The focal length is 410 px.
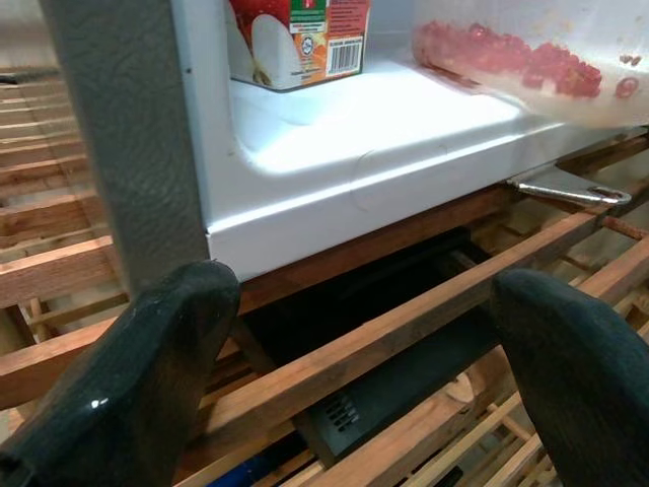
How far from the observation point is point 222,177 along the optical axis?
0.355 feet

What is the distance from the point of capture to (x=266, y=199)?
12.4 cm

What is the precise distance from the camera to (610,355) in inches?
2.43

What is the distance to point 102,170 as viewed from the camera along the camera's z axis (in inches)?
3.33

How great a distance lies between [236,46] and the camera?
8.02 inches

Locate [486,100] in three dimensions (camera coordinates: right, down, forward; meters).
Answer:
(0.082, -0.074, 0.215)

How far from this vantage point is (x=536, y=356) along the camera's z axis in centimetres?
8.0

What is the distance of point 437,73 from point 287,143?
0.526 feet

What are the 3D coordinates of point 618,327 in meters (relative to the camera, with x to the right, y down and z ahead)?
(0.046, 0.013, 0.066)

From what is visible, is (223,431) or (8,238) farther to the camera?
(8,238)

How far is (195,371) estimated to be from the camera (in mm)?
81

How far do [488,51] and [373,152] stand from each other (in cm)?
12.3

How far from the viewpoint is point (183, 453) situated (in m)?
0.08

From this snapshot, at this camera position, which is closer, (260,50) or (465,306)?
(465,306)

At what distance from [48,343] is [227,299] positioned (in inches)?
2.29

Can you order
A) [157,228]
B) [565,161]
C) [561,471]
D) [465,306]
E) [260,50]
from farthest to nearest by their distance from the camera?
[565,161] > [260,50] > [465,306] > [157,228] > [561,471]

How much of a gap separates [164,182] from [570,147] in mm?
238

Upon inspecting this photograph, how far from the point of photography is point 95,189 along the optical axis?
8.9cm

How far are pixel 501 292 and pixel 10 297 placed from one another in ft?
0.51

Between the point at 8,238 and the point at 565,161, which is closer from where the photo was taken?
the point at 8,238

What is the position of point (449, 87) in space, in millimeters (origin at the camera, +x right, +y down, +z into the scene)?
(68, -88, 234)

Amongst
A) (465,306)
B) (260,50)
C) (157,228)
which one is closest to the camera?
(157,228)
